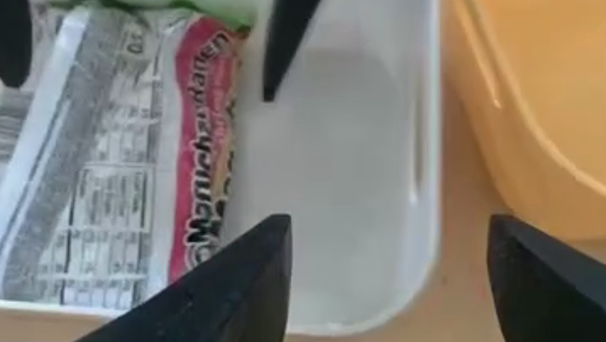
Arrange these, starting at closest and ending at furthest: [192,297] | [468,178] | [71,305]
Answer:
[192,297] → [71,305] → [468,178]

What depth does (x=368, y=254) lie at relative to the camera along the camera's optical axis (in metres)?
0.210

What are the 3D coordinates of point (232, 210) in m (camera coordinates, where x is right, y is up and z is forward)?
(-0.028, -0.016, 0.222)

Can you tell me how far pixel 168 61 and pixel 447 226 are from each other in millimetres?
127

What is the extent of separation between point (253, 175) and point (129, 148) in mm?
51

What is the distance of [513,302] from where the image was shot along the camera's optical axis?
0.091m

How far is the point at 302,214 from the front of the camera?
0.219 meters

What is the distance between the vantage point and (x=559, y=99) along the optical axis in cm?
22.9

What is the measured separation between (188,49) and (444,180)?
0.115 m

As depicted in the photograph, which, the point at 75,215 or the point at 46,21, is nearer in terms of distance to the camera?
the point at 75,215

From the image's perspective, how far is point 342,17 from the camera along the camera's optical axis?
0.826 ft

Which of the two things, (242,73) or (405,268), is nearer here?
(405,268)

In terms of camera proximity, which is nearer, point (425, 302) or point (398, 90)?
point (425, 302)

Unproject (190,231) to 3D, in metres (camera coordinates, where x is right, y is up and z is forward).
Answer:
(-0.038, -0.020, 0.192)

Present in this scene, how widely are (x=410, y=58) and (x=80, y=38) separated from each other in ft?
0.453

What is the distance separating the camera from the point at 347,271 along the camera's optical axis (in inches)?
8.21

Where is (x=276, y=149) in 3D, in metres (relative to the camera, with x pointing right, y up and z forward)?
(-0.011, 0.009, 0.230)

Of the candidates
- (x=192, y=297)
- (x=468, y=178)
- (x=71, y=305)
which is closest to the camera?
(x=192, y=297)

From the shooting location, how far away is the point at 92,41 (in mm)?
219

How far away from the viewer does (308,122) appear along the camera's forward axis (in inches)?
9.21

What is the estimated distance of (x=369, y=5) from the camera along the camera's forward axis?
24.8cm

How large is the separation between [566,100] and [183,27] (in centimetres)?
16.5

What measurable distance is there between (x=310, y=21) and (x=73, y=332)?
0.143 m
